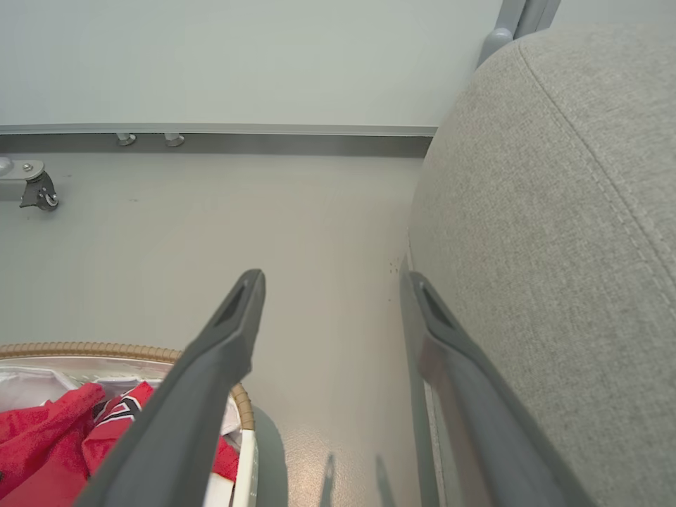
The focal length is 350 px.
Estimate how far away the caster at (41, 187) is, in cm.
58.3
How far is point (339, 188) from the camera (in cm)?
57.7
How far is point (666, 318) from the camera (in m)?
0.11
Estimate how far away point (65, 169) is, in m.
0.63
